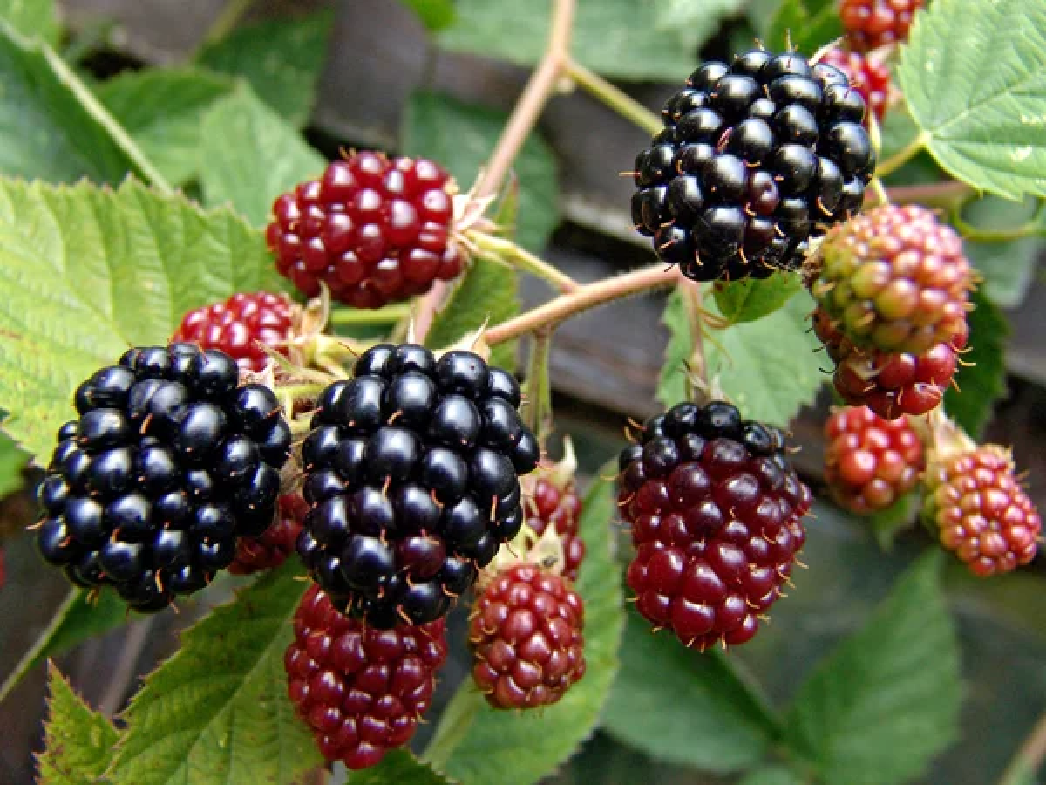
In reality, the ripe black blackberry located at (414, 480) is 0.019 m wide.
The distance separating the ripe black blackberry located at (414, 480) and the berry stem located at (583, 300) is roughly 0.029 m.
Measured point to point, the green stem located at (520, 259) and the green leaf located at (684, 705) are 0.080 m apart.
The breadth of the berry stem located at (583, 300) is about 0.002 m.
